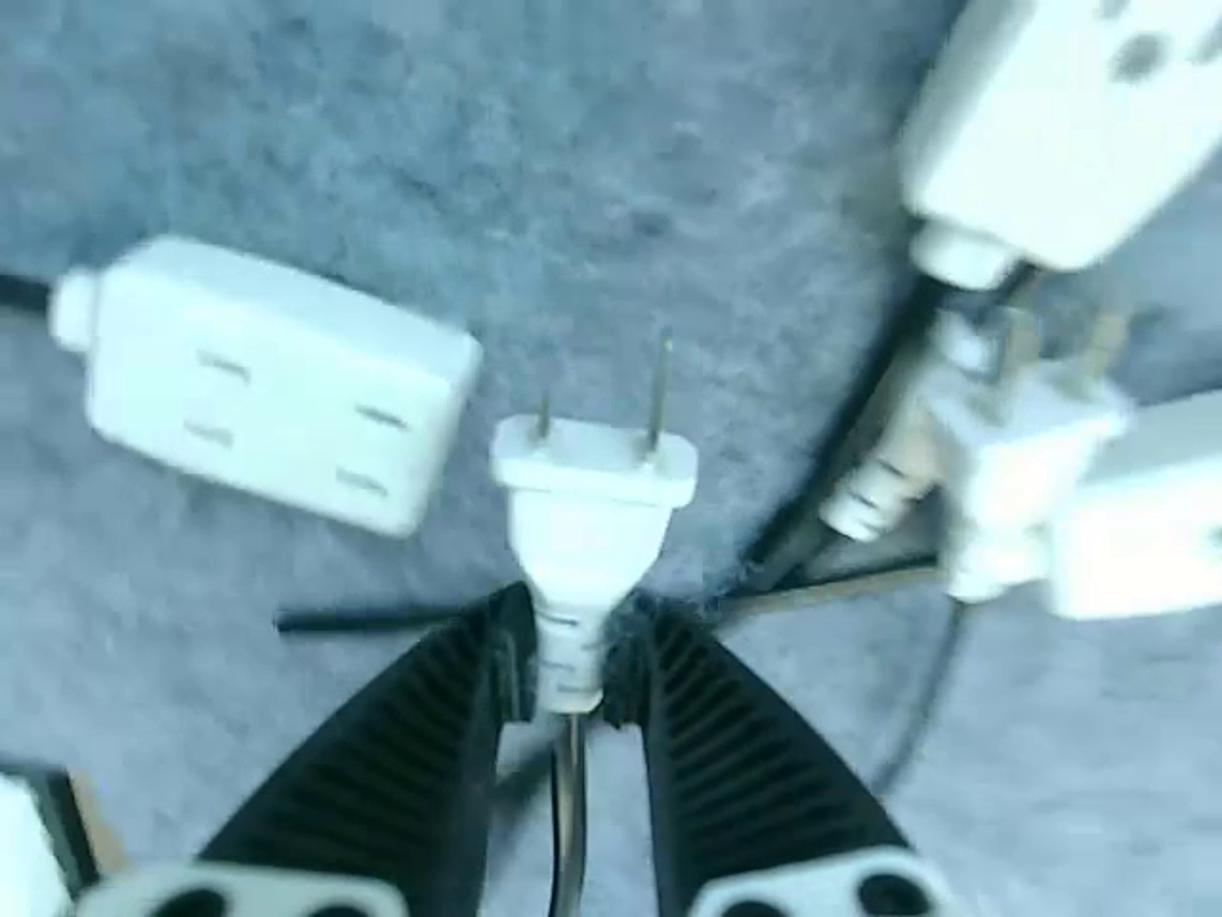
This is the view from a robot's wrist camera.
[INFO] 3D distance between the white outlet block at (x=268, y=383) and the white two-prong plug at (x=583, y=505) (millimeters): 45
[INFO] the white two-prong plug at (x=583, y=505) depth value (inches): 4.3
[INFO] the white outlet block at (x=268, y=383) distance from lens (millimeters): 115
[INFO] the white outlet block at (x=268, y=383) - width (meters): 0.032
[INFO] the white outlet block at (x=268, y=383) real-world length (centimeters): 5.9
